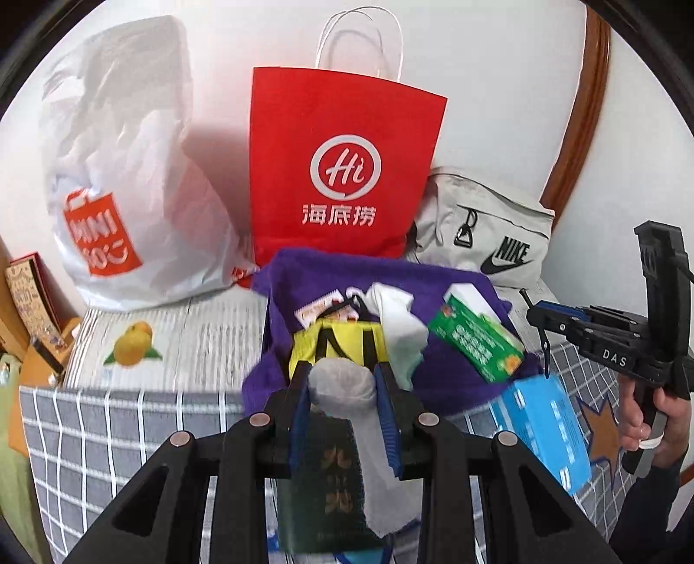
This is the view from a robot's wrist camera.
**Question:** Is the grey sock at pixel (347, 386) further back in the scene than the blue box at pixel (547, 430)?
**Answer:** No

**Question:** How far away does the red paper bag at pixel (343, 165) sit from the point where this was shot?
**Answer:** Somewhere near 28.2 cm.

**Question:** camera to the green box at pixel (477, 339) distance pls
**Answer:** Close to 29.2 cm.

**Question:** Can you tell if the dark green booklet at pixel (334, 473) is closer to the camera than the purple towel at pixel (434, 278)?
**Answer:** Yes

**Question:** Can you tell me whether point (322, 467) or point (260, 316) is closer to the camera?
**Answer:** Point (322, 467) is the nearer one.

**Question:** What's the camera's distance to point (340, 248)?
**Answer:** It's about 37.1 cm away.

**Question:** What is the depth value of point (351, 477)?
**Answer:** The camera is 15.2 cm from point (351, 477).

